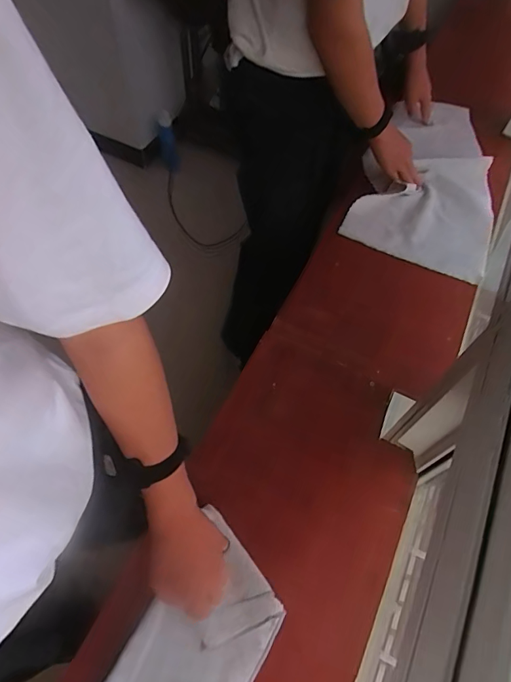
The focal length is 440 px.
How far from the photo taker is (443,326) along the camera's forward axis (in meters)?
0.78

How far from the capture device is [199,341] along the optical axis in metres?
1.46

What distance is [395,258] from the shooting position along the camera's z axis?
0.86 metres

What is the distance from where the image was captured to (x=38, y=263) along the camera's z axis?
0.24 metres

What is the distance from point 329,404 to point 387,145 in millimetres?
532

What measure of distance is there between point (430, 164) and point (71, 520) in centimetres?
98.8

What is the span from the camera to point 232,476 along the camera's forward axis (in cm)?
66.5

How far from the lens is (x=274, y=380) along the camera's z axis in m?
0.72

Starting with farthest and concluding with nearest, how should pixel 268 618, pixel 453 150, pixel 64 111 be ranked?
pixel 453 150
pixel 268 618
pixel 64 111

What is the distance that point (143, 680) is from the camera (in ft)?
1.68

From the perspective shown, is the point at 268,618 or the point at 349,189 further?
the point at 349,189

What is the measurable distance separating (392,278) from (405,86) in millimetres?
490

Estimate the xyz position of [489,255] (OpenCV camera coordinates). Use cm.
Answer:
(44.5, -16.2, 83.1)

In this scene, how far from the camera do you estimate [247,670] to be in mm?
521

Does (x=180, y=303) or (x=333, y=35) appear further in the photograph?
(x=180, y=303)

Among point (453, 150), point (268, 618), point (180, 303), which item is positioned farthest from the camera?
point (180, 303)

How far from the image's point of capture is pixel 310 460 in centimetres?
65.6

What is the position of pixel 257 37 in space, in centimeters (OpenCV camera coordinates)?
(0.3, -51.9, 75.0)

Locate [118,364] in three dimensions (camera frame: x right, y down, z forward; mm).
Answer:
(-112, 20, 357)

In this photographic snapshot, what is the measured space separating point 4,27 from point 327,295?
68.9cm

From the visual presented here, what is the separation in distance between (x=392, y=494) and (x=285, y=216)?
0.86 meters

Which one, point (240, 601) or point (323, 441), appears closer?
point (240, 601)

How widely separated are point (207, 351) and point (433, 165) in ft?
2.79
